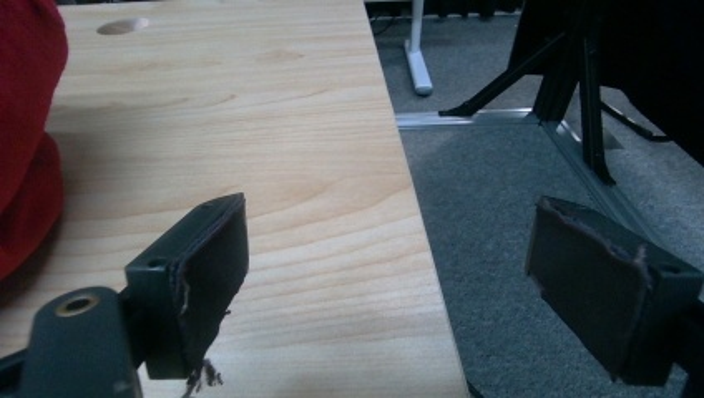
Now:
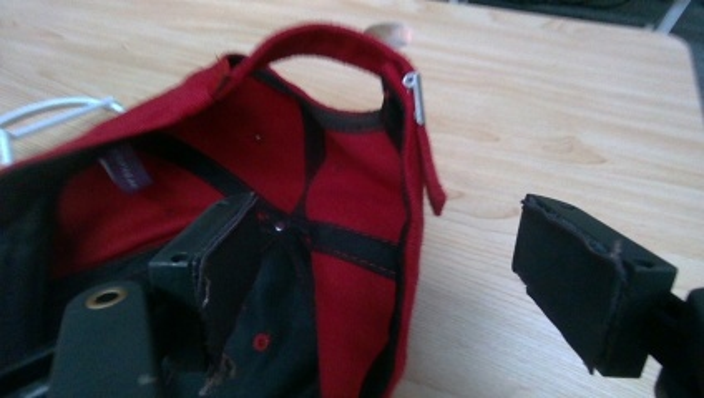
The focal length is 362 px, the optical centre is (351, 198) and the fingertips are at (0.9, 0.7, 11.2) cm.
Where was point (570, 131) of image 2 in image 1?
[278, 46]
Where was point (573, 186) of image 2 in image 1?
[278, 73]
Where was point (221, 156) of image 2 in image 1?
out of view
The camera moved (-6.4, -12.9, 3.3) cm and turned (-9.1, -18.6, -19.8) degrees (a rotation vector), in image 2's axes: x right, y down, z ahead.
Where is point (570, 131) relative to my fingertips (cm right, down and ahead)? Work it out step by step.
Match in image 1: (278, 46)
Lens distortion: small
Corrected for the turn = (278, 46) rotated by (9.1, 18.6, 19.8) degrees = (466, -25)
Disparity in y = -25 - 131 = -156 px
Pixels from centre = -25 - 198 = -223 px
Depth = (focal length * move down - pixels from centre * move ahead) / disparity = (362 * (-12.9) - (-223) * 3.3) / (-156) = (-4669.8 - (-735.9)) / (-156) = -3933.9 / (-156) = 25.2 cm
Right of the camera: about 15.4 cm
Down from the camera: about -4.7 cm
From the fingertips = (right, down, depth) - fingertips = (15.4, -4.7, 25.2) - (0.9, 0.7, 11.2) = (14.5, -5.4, 14.0) cm
Would the fingertips close on that exact spot? no
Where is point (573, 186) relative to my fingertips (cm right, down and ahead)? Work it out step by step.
Match in image 1: (278, 73)
Lens distortion: small
Corrected for the turn = (278, 73) rotated by (9.1, 18.6, 19.8) degrees = (455, 6)
Disparity in y = 6 - 186 = -180 px
Pixels from centre = 6 - 198 = -192 px
Depth = (focal length * move down - pixels from centre * move ahead) / disparity = (362 * (-12.9) - (-192) * 3.3) / (-180) = (-4669.8 - (-633.6)) / (-180) = -4036.2 / (-180) = 22.4 cm
Right of the camera: about 13.9 cm
Down from the camera: about -0.7 cm
From the fingertips = (right, down, depth) - fingertips = (13.9, -0.7, 22.4) - (0.9, 0.7, 11.2) = (13.0, -1.4, 11.2) cm
Would the fingertips close on that exact spot? no
